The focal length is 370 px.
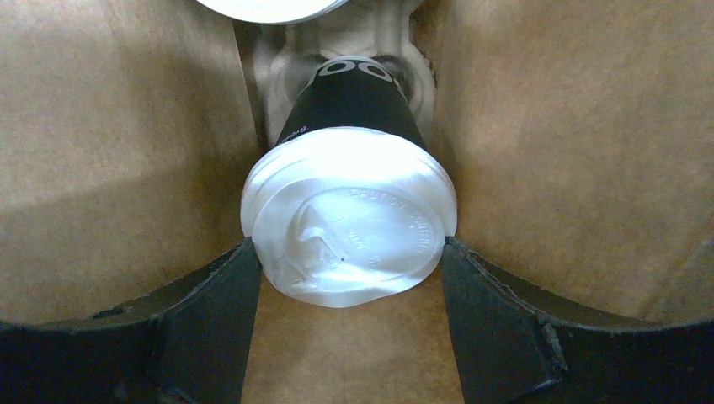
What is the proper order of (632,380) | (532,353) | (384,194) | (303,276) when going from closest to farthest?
(632,380) < (532,353) < (384,194) < (303,276)

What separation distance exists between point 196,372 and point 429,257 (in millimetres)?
90

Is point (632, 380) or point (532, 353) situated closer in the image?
point (632, 380)

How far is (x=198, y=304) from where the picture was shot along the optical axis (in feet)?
0.279

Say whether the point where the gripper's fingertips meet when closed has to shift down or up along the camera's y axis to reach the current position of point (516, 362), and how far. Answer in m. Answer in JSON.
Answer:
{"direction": "down", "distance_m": 0.018}

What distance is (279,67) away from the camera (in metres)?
0.245

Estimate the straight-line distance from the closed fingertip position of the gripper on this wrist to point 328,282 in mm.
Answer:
18

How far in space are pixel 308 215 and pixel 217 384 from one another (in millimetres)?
60

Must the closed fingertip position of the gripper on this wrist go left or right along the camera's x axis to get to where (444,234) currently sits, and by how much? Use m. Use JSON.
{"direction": "right", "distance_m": 0.036}

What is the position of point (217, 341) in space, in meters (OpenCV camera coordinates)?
(-0.037, 0.037, 0.097)

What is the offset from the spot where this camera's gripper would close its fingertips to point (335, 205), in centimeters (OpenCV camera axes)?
(-0.5, -1.6, -2.0)

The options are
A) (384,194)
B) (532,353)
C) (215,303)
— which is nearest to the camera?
(532,353)

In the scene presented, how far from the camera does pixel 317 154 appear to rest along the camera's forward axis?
0.409 ft

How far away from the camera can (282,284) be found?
14.7cm

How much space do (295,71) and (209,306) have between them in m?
0.192

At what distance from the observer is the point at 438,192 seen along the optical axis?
5.23 inches

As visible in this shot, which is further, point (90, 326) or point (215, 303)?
point (215, 303)

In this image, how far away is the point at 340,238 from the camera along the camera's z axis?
0.138m

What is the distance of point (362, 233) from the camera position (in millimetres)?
137

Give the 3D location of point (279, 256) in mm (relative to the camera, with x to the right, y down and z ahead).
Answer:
(-29, 20, 141)

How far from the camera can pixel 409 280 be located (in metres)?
0.150

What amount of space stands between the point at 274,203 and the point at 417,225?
0.052 metres

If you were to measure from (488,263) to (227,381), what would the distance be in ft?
0.276

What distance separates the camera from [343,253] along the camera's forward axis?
0.469 ft

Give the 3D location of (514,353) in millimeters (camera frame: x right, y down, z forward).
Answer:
(35, 33, 80)

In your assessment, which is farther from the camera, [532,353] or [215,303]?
[215,303]

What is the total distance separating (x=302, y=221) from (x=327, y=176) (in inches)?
0.82
